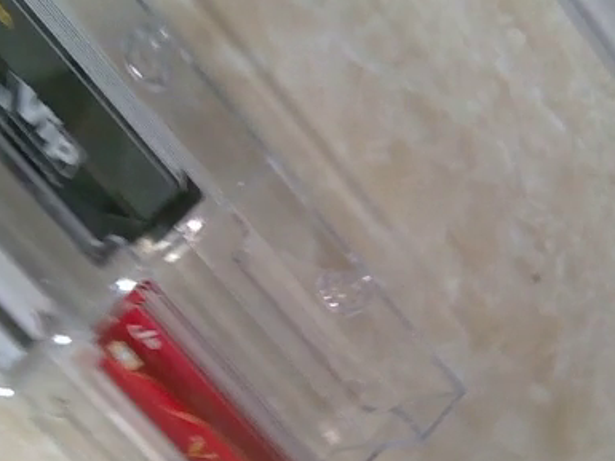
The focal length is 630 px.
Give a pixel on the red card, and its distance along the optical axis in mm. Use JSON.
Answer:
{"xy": [192, 418], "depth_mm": 211}

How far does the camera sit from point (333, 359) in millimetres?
214

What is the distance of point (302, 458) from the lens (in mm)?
197

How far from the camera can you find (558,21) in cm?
42.0

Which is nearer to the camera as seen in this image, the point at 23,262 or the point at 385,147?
the point at 23,262

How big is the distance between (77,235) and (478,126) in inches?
9.56

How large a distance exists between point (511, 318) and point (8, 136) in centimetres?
26.3

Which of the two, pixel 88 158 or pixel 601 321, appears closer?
pixel 88 158

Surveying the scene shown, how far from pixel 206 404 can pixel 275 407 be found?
2.3 cm

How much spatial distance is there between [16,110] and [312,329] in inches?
4.51

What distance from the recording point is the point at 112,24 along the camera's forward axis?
0.639 feet

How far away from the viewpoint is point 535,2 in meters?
0.416

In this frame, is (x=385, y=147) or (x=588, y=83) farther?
(x=588, y=83)

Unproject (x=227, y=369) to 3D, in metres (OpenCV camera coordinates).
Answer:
(-0.025, 0.044, 0.195)

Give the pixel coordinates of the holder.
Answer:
(368, 346)

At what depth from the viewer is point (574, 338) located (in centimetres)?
36.0

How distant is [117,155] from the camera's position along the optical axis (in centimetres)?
18.7

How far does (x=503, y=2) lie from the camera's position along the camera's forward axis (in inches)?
15.88

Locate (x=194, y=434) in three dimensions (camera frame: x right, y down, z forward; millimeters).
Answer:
(-39, 71, 214)

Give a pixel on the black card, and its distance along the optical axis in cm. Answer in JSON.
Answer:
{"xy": [56, 115], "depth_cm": 19.1}
